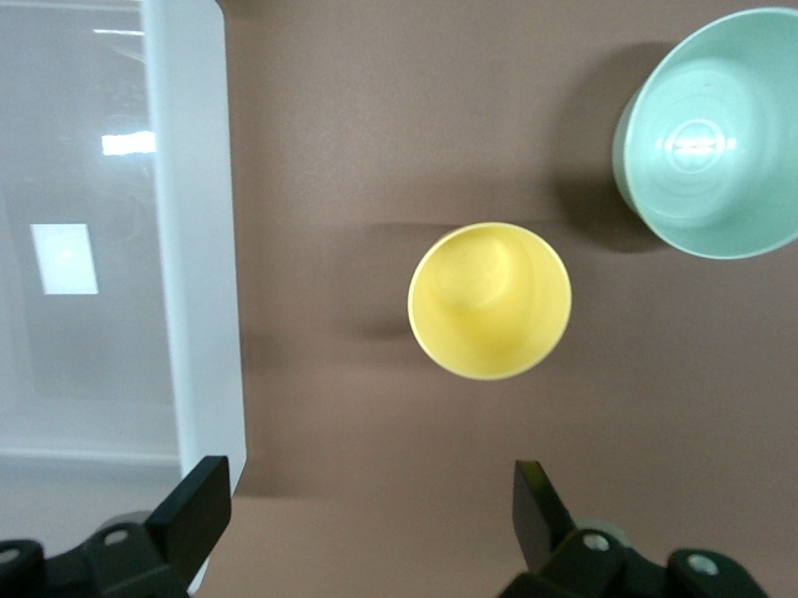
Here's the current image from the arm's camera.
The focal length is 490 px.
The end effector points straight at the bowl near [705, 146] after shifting 190 mm right and 145 mm up.
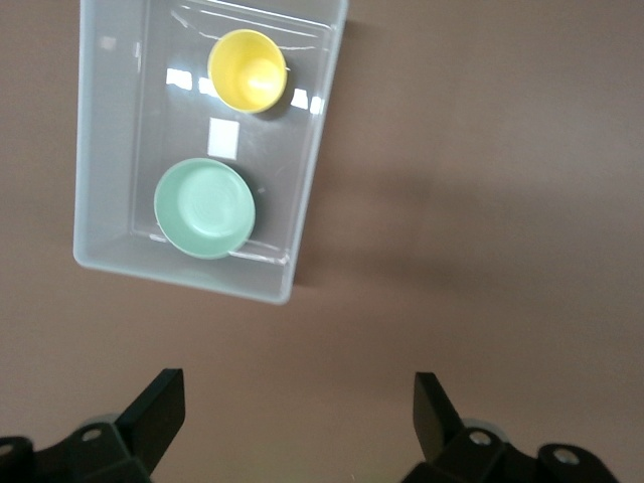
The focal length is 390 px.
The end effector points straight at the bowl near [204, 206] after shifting 146 mm left and 83 mm up.
